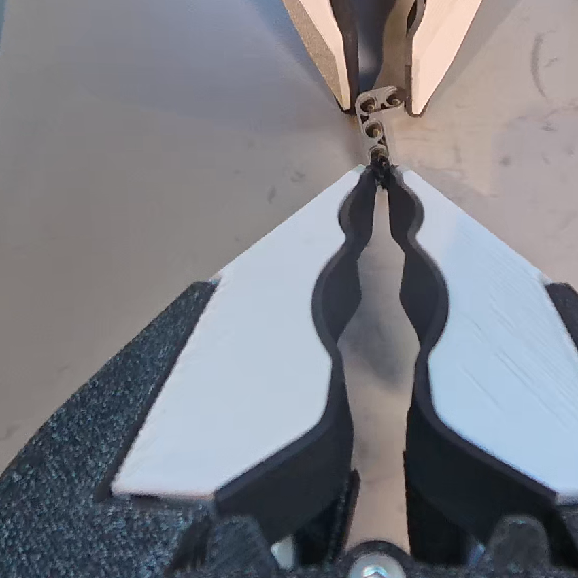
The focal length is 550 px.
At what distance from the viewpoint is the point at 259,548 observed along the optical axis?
6.2cm

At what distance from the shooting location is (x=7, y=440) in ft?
0.639

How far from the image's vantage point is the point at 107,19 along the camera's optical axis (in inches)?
7.41

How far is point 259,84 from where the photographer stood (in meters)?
0.173

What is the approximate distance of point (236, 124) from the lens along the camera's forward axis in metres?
0.175

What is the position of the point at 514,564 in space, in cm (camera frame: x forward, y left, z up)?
(5.6, -2.4, -2.8)

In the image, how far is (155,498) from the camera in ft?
0.230

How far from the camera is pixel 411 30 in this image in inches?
5.15

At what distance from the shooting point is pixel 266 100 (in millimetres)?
173

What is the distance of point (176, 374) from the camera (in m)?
0.084
